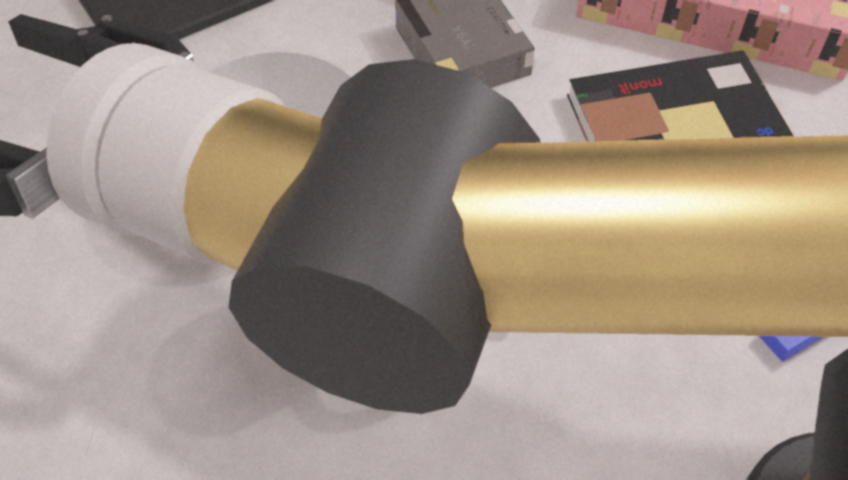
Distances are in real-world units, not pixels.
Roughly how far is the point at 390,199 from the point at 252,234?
0.198 ft

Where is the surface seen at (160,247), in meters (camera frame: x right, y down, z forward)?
(-0.176, 0.005, 0.656)

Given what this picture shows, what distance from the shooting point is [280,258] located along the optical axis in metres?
0.297

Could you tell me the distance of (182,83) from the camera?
0.368 metres

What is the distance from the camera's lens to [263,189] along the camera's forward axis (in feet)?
1.096

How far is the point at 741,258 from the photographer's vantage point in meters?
0.293

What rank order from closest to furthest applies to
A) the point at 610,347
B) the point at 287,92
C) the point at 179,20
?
the point at 610,347, the point at 287,92, the point at 179,20

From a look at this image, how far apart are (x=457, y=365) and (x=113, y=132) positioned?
0.158m

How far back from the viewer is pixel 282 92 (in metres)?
0.707

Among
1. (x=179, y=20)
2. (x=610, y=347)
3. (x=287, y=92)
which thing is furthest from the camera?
(x=179, y=20)

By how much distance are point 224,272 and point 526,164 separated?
371 mm

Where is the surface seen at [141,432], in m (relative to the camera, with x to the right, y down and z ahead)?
(-0.167, 0.113, 0.579)

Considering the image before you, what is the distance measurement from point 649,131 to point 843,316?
41.1 cm

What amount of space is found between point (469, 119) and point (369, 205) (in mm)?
50

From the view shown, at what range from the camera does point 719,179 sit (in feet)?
0.980

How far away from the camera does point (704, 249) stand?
0.966ft

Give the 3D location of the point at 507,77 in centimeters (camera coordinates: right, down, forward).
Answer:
(6.3, -12.2, 73.9)

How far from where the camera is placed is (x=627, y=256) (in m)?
0.300

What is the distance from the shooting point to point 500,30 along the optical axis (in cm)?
73.5

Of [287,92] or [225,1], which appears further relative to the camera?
[225,1]

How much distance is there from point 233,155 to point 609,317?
0.140 m

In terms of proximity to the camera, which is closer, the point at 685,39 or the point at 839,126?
the point at 839,126

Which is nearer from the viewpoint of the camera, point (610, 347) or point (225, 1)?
point (610, 347)
